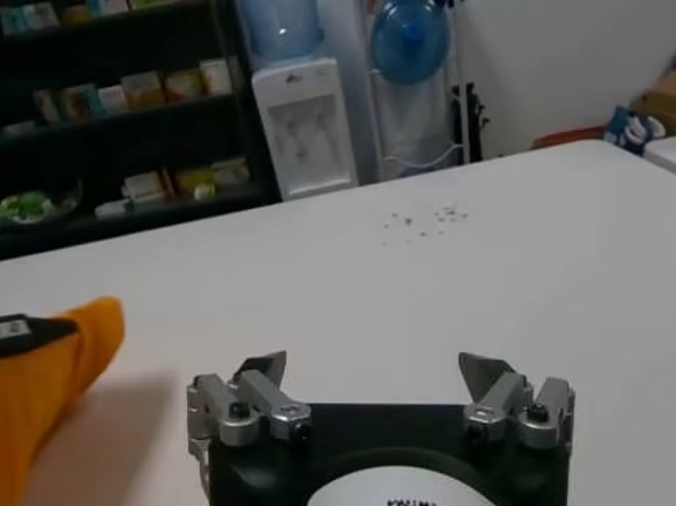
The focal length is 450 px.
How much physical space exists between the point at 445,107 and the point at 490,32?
34.1 cm

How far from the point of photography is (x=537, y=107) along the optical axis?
6.486 ft

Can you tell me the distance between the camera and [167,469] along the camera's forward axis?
321 mm

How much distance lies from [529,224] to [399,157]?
1.586m

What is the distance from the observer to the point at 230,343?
1.420 ft

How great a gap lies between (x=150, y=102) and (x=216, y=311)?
1592mm

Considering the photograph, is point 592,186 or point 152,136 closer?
point 592,186

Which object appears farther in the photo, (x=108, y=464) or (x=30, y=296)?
(x=30, y=296)

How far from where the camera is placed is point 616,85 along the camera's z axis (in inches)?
76.35

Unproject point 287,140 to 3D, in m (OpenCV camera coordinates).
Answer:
(-0.183, -0.405, 1.638)

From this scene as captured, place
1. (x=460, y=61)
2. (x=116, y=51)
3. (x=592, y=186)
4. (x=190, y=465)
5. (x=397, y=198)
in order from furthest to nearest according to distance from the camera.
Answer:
1. (x=116, y=51)
2. (x=460, y=61)
3. (x=397, y=198)
4. (x=592, y=186)
5. (x=190, y=465)

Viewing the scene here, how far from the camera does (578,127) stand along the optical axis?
2.021 m

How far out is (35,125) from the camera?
1.842 m

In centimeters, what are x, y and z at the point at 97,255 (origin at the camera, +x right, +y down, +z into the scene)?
(-36.2, 0.3, 68.6)

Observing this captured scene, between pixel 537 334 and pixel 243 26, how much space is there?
178.1cm

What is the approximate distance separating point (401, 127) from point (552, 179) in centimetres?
146.5

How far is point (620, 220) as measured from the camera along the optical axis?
48.1cm

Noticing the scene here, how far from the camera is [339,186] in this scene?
1725 mm

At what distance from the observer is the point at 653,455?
258 millimetres

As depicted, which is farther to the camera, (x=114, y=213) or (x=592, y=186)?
(x=114, y=213)

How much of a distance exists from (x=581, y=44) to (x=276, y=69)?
1.297 m

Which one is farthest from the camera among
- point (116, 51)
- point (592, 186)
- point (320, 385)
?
point (116, 51)

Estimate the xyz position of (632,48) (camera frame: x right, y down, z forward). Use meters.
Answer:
(1.255, -0.870, 1.868)
